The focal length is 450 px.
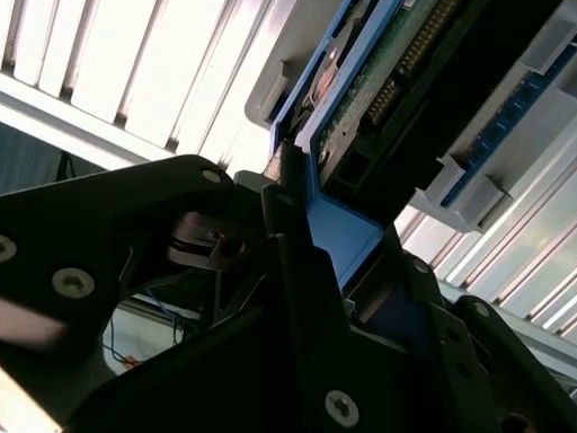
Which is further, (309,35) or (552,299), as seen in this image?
(552,299)

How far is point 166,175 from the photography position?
102 millimetres

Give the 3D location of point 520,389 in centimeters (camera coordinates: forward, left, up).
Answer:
(9.9, -5.2, -3.9)

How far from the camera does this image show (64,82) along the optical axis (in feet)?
1.031

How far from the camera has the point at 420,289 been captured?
0.366ft

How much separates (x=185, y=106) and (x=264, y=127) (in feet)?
0.192

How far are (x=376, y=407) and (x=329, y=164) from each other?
7.5 cm

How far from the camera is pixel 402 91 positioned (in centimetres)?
11.3

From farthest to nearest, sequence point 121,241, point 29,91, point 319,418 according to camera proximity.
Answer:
point 29,91 → point 121,241 → point 319,418

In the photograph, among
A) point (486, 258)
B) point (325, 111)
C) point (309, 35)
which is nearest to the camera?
point (325, 111)

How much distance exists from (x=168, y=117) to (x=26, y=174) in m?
1.124

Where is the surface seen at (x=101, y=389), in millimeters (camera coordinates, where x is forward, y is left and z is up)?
(60, 25, -23)

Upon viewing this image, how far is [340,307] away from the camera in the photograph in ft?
0.278

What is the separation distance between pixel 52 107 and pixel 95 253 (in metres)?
0.293

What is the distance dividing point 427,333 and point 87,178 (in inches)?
3.02

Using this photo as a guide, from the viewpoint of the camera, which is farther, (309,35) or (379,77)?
(309,35)

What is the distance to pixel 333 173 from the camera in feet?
0.406

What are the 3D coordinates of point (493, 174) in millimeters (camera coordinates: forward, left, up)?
(334, -154, 32)

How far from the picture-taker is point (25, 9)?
11.40 inches

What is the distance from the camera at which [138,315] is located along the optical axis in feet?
4.291

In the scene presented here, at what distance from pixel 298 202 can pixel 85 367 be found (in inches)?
2.58

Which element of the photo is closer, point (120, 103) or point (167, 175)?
point (167, 175)

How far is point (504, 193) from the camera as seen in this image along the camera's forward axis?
320 mm
